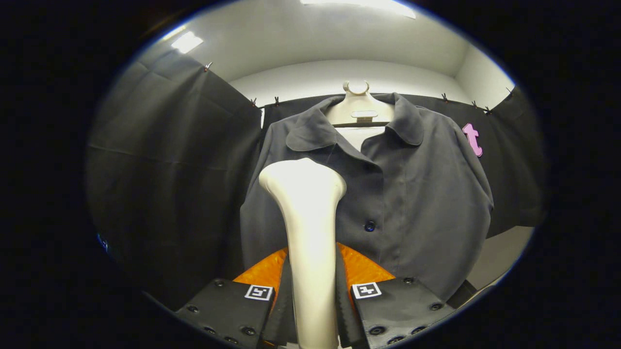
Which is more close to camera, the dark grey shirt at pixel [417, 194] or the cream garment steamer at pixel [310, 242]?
the cream garment steamer

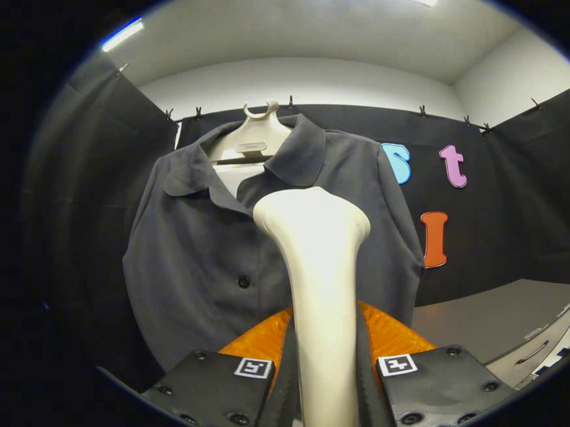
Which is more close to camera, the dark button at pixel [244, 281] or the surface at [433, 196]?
the dark button at pixel [244, 281]

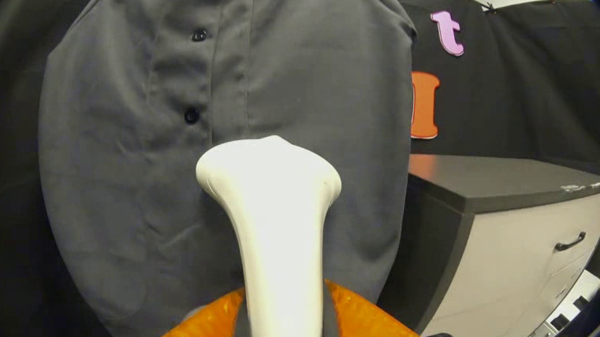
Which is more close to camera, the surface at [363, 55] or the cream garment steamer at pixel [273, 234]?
the cream garment steamer at pixel [273, 234]

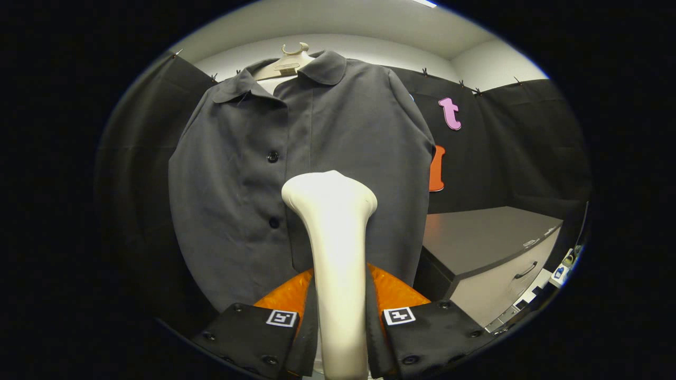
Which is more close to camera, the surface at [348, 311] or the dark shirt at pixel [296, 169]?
the surface at [348, 311]

